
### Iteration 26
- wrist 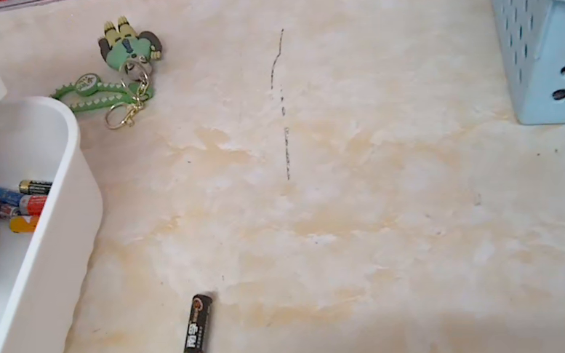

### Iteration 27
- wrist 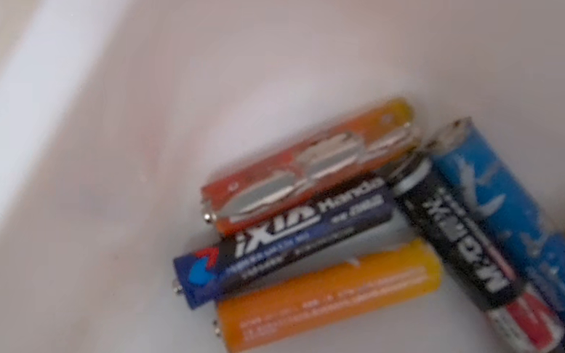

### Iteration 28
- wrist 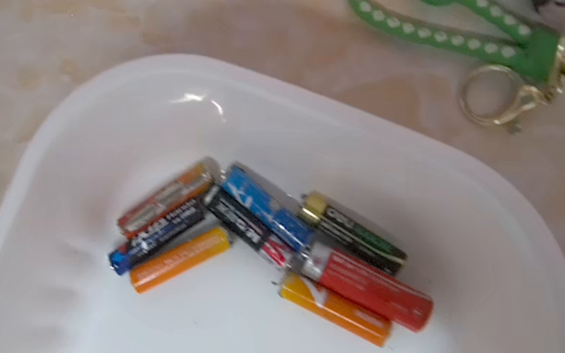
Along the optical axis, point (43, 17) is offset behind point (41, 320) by 0.055 metres.
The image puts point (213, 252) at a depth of 0.195 metres.
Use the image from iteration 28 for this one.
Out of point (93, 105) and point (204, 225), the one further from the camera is point (204, 225).
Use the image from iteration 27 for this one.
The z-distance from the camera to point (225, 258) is 0.087 metres.
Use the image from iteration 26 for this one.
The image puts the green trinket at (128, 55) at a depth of 0.393 metres.
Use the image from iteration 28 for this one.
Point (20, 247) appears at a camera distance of 0.147 metres.
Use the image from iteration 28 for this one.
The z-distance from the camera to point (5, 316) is 0.148 metres.
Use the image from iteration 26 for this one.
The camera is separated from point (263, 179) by 0.312 metres.
